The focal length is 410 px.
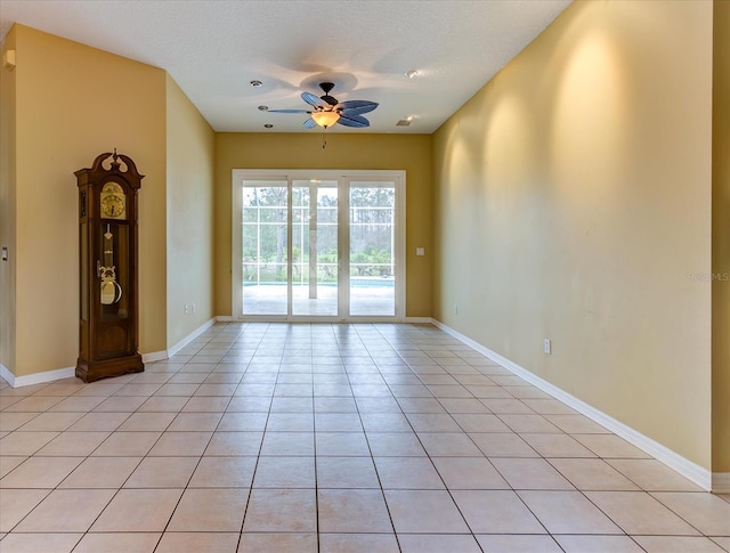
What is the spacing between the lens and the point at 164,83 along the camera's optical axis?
4461 mm

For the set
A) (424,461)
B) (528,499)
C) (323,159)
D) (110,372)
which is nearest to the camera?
(528,499)

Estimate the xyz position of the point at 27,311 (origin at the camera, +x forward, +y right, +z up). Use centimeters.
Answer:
(366, -301, -32)

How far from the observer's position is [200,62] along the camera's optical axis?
14.0 ft

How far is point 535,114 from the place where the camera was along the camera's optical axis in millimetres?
3680

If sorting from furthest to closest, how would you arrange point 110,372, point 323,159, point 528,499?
point 323,159 > point 110,372 > point 528,499

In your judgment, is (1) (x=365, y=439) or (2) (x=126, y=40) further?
(2) (x=126, y=40)

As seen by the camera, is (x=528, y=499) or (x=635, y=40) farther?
(x=635, y=40)

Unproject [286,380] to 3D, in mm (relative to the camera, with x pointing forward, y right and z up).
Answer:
(3783, -720, -957)

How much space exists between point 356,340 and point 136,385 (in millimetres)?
2785

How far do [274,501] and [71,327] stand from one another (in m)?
3.11

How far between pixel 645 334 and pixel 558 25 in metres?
2.54

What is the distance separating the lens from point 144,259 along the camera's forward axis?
14.3 ft

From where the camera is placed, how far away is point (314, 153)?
6.96m

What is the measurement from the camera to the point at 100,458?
230cm

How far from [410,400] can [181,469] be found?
1.73 meters

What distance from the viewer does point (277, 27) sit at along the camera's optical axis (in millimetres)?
3617

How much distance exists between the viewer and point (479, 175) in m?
4.97

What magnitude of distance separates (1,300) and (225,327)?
2.90m

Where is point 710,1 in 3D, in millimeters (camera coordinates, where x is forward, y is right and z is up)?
(2029, 1706, 1359)

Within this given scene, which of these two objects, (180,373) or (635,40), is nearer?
(635,40)

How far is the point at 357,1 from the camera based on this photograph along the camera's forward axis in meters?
3.24

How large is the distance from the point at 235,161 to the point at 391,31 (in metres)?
4.05
